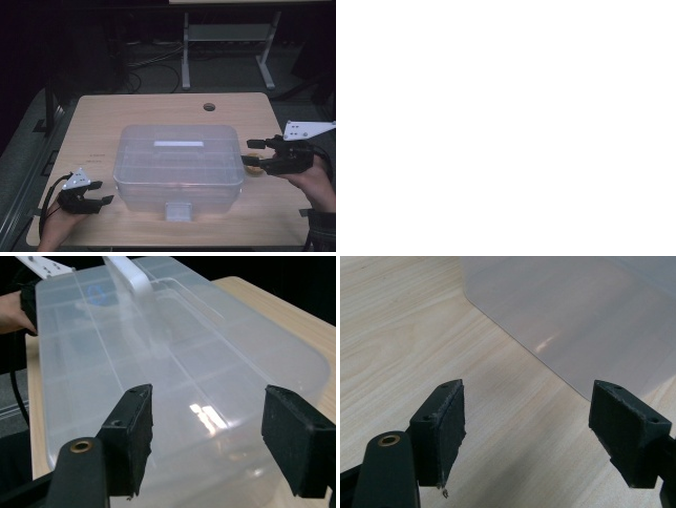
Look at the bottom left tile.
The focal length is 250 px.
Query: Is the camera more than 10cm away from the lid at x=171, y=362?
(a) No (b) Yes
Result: (b) Yes
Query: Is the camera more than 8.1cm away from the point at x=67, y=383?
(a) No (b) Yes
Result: (b) Yes
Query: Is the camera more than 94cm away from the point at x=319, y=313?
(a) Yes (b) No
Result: (a) Yes
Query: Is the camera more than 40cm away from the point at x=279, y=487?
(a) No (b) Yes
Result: (a) No
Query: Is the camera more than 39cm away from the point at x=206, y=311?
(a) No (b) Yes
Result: (a) No
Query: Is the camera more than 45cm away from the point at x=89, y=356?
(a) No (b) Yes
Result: (a) No
